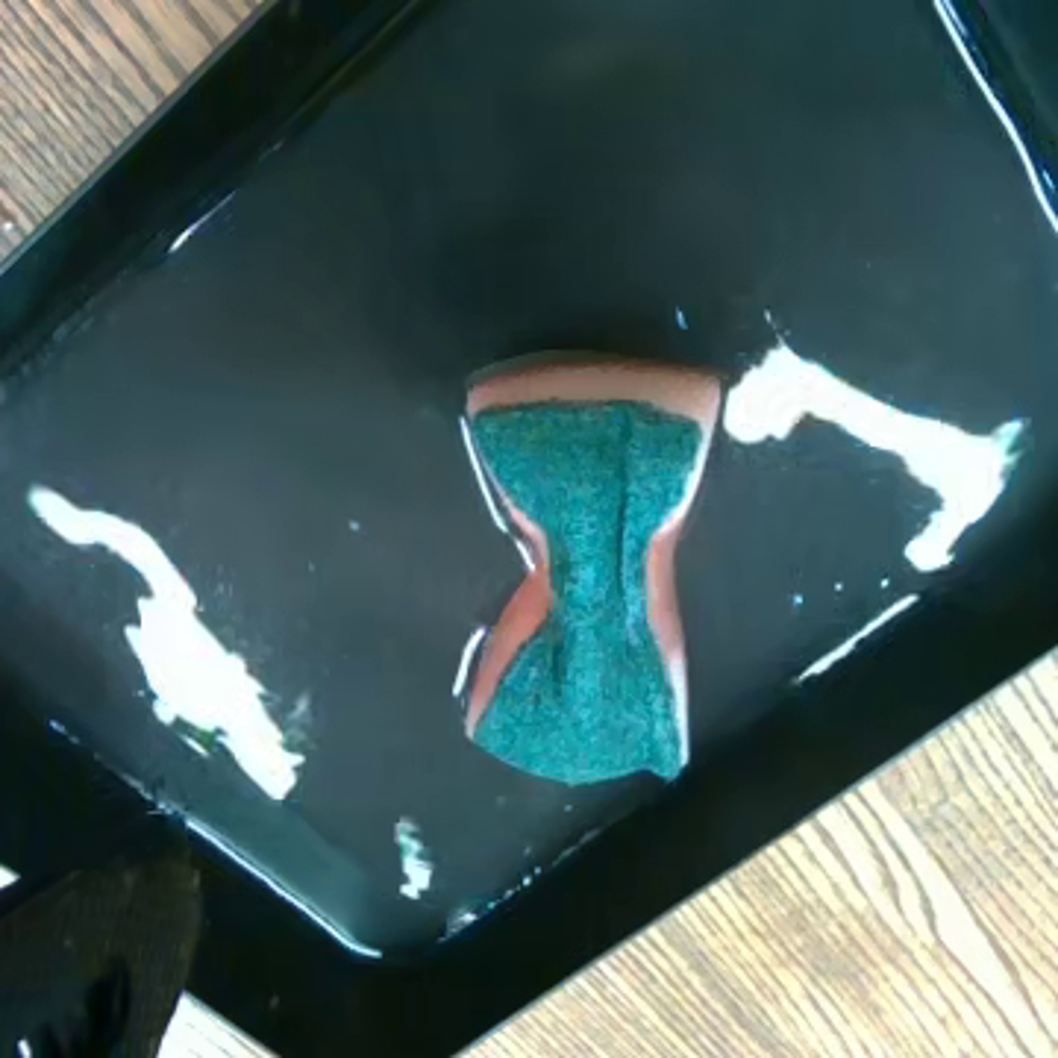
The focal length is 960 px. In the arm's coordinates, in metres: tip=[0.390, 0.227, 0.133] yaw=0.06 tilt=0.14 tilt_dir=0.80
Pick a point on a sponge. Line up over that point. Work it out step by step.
Sponge: at (589, 424)
Going straight down, the gripper lands at: (605, 517)
Offset right in the picture ~ -0.003 m
Offset up in the picture ~ 0.019 m
Picture right, in the arm's axes = (cos(yaw), sin(yaw)) = (cos(0.06), sin(0.06)) = (0.998, 0.060)
Picture up, in the arm's axes = (-sin(yaw), cos(yaw)) = (-0.060, 0.998)
Move = offset right * picture right + offset up * picture up = -0.003 * (0.998, 0.060) + 0.019 * (-0.060, 0.998) = (-0.004, 0.019) m
New position = tip + move = (0.390, 0.227) + (-0.004, 0.019) = (0.386, 0.246) m
Distance to move = sqrt((-0.004)**2 + 0.019**2) = 0.019 m
Lined up before the move (within 0.02 m)? 0.019 < 0.02, so yes
